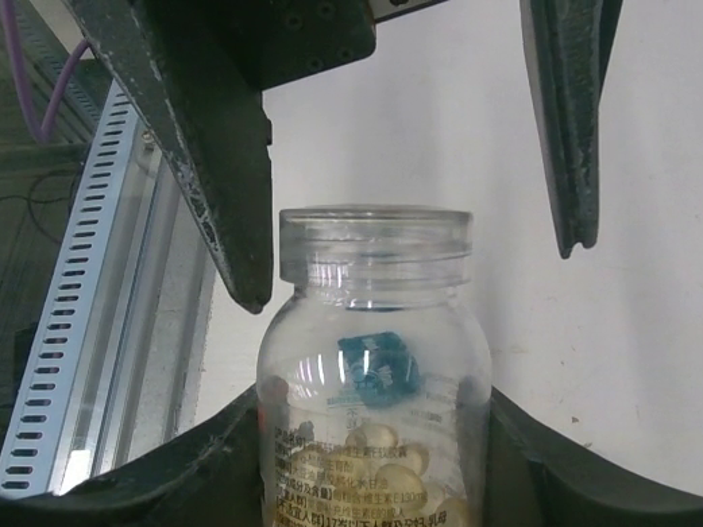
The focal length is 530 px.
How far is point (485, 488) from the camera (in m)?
0.117
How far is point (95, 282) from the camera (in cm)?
37.9
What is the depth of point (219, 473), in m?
0.087
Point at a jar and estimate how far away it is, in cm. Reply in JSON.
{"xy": [375, 364], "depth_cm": 9.4}
